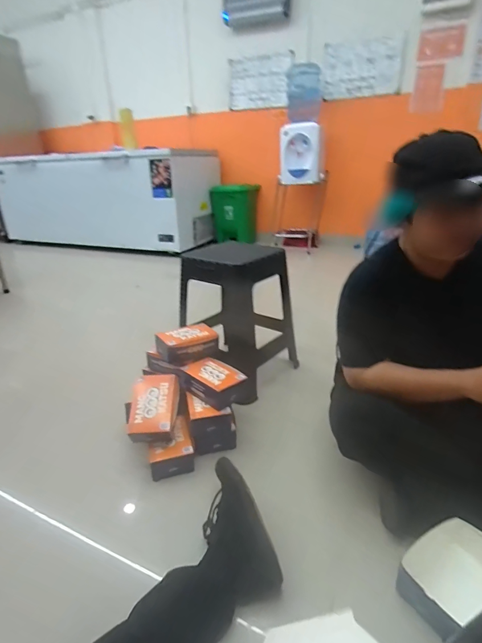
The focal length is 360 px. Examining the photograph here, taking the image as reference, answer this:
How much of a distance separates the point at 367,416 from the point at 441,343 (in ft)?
0.897

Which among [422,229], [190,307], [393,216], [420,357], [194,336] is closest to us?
[422,229]

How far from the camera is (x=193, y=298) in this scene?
1.337 m

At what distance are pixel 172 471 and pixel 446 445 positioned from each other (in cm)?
68.9

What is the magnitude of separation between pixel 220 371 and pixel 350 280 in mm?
438

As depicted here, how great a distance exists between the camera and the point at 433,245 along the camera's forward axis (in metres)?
0.742

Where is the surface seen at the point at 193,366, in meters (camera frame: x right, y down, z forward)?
(-0.141, 0.132, 1.074)

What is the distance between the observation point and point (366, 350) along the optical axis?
0.931 meters

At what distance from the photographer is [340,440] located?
3.290ft

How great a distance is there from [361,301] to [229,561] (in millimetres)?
634

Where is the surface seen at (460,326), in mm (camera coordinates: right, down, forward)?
(528, 12, 874)

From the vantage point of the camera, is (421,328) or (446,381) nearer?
(446,381)

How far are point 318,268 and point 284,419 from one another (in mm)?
1795

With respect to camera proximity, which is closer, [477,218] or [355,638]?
[355,638]

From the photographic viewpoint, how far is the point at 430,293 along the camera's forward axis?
0.864 metres

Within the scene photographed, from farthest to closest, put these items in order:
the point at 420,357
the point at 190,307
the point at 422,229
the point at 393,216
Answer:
the point at 190,307
the point at 420,357
the point at 393,216
the point at 422,229

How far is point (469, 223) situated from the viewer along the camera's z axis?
0.679 meters

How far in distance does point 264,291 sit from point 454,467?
71.9 cm

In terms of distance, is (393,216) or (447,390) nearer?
(447,390)

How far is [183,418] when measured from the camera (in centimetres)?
106.7

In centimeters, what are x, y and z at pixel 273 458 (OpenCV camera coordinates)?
(9.6, 40.0, 106.3)

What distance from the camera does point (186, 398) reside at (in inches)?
40.56

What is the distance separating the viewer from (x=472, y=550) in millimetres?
662
